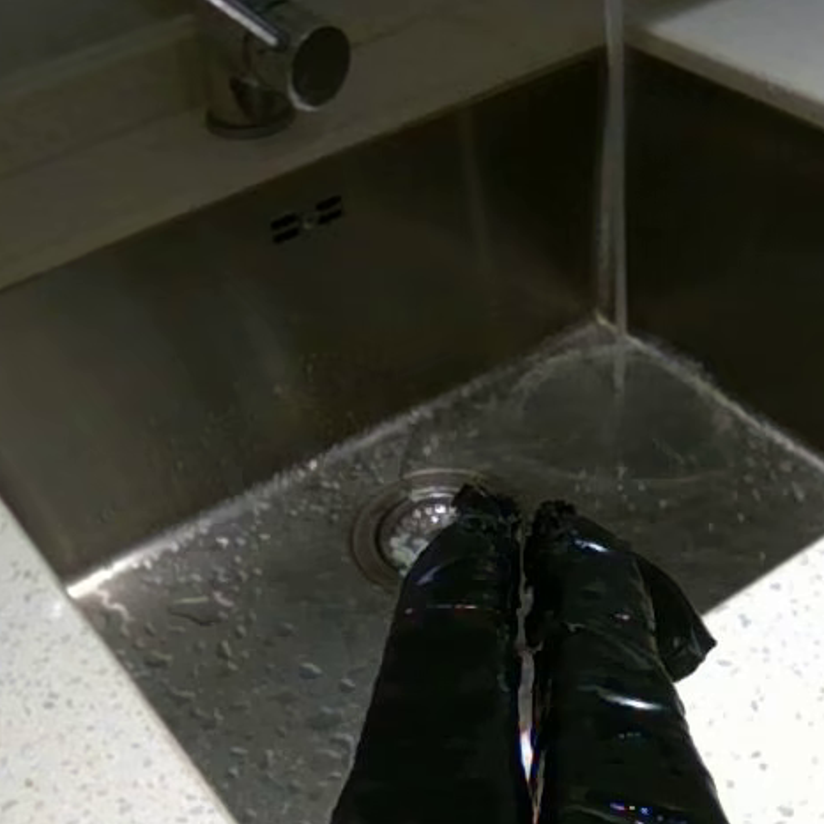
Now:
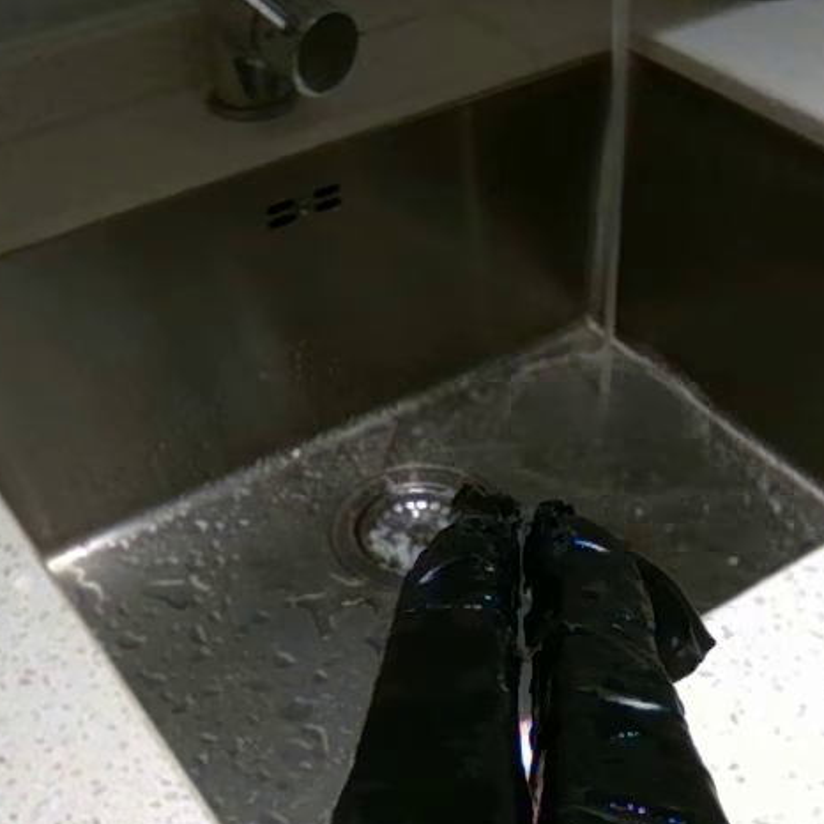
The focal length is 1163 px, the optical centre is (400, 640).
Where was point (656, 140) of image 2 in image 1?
[655, 133]
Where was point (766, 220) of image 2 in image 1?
[770, 204]
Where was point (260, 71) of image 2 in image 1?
[255, 89]
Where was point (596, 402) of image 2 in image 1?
[611, 397]
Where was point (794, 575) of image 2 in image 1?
[810, 559]
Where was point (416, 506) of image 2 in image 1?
[434, 511]
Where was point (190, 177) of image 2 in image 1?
[192, 198]
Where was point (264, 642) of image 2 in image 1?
[289, 654]
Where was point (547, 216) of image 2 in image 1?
[550, 214]
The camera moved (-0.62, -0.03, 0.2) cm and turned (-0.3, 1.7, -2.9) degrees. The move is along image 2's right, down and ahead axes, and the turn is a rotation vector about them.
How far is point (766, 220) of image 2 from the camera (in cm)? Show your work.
Match in image 1: (770, 204)
Lens distortion: small
With the camera's turn undone = (770, 204) rotated by (0.3, -1.7, 2.9) degrees = (755, 219)
Parallax in x = 755 - 766 = -11 px
Pixels from centre = 755 - 400 = 355 px
Depth = (focal length · move right - pixels from centre · move ahead) / parallax = (1163 · (-0.62) - 355 · 0.2) / (-11) = (-721.06 - 71) / (-11) = -792.06 / (-11) = 72.0 cm
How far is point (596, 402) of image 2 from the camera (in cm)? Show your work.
Match in image 1: (611, 397)
Lens distortion: small
With the camera's turn undone = (611, 397) rotated by (0.3, -1.7, 2.9) degrees = (588, 402)
Parallax in x = 588 - 596 = -8 px, too small to triangulate
Depth by eye ≈ 81.5 cm
